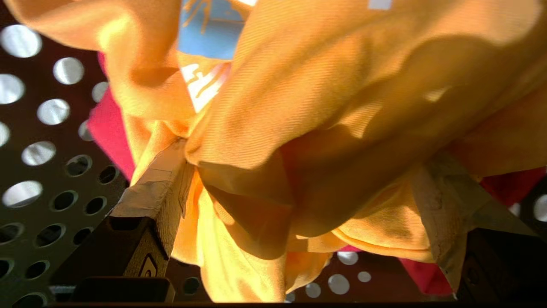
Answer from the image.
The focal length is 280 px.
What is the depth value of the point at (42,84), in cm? 14.7cm
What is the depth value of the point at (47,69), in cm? 14.7cm
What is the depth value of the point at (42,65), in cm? 14.5cm
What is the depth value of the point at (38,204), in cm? 16.7cm
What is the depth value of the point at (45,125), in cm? 15.5cm
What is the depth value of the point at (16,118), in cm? 14.3cm
